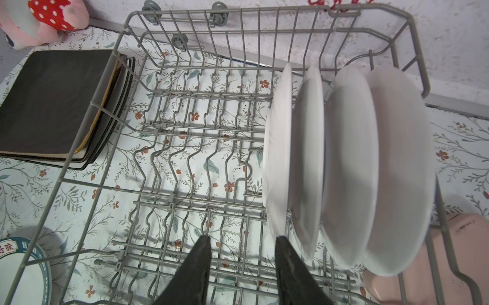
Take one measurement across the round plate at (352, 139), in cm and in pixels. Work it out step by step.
Real span ≈ 13.4 cm
Edges: (347, 268), (354, 67)
Span in pixels = √((354 - 347)² + (268 - 67)²) = 201 px
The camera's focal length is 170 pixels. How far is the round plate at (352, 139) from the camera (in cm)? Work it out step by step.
Distance from the camera = focal length × real span / span in pixels = 170 × 13.4 / 201 = 11.3 cm
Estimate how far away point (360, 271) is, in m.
0.222
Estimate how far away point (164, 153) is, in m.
0.307
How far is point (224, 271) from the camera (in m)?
0.234
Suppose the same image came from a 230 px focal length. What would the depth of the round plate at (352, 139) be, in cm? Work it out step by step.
Distance from the camera = focal length × real span / span in pixels = 230 × 13.4 / 201 = 15.3 cm
